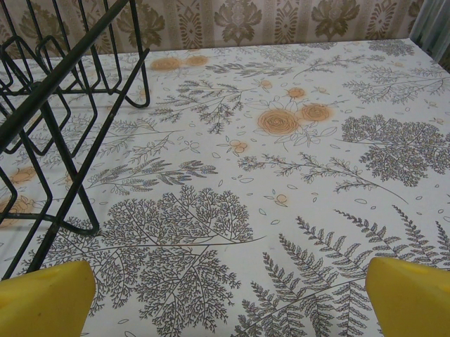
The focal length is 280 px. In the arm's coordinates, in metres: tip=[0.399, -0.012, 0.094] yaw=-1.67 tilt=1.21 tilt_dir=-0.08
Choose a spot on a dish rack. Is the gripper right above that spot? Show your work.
Dish rack: at (22, 119)
Where the gripper would land: (236, 332)
Offset right in the image: about -0.075 m
Offset up in the image: about 0.045 m
Image right, in the arm's axes = (cos(yaw), sin(yaw)) = (cos(-1.67), sin(-1.67)) = (-0.099, -0.995)
Image up, in the arm's axes = (-sin(yaw), cos(yaw)) = (0.995, -0.099)
Move = offset right * image right + offset up * image up = -0.075 * (-0.099, -0.995) + 0.045 * (0.995, -0.099) = (0.052, 0.070) m
Goal = tip + move = (0.399, -0.012) + (0.052, 0.070) = (0.451, 0.058) m
Distance to move = sqrt(0.052^2 + 0.070^2) = 0.087 m
Lined up (within 0.02 m)? 0.087 >= 0.02, so no
